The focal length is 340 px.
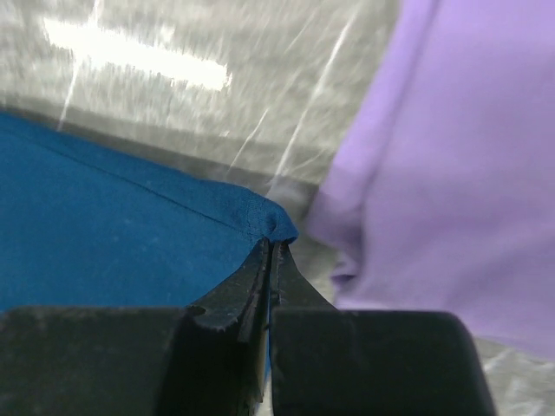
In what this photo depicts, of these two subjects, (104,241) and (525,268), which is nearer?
(525,268)

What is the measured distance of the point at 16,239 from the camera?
217 mm

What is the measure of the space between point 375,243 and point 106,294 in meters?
0.183

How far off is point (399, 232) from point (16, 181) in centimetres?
22.0

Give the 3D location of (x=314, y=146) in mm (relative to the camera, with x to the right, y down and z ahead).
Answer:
(15, -31, 176)

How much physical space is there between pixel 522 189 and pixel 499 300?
55 millimetres

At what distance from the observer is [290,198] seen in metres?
0.186

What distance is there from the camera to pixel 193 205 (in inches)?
7.45

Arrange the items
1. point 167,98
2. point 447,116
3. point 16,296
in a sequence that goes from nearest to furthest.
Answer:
point 447,116
point 167,98
point 16,296

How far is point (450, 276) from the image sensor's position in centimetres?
16.0

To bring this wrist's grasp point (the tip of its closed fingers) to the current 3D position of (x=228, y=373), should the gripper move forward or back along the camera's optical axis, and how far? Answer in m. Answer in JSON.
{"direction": "back", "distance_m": 0.092}

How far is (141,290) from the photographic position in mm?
224

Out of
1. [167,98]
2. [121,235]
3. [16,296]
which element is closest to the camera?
[167,98]

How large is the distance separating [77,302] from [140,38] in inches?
7.04

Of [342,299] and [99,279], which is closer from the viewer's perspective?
[342,299]

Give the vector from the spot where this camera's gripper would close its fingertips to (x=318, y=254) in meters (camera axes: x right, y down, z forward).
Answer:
(0.025, 0.009, 0.046)

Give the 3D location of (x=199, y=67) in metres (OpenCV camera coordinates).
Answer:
(-0.043, -0.069, 0.169)

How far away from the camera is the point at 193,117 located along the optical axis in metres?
0.177

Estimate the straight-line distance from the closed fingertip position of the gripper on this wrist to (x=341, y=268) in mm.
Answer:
56

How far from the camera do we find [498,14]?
0.132 m

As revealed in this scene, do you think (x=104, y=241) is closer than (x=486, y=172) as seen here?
No

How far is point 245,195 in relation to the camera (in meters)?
0.175

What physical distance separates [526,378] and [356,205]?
0.162m

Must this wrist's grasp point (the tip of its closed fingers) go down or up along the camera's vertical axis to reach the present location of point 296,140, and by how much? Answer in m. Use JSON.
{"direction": "up", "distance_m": 0.052}

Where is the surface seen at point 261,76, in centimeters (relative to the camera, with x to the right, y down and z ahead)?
(-1.1, -6.4, 16.8)

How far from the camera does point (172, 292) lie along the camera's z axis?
8.65 inches

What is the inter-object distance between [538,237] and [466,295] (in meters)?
0.042
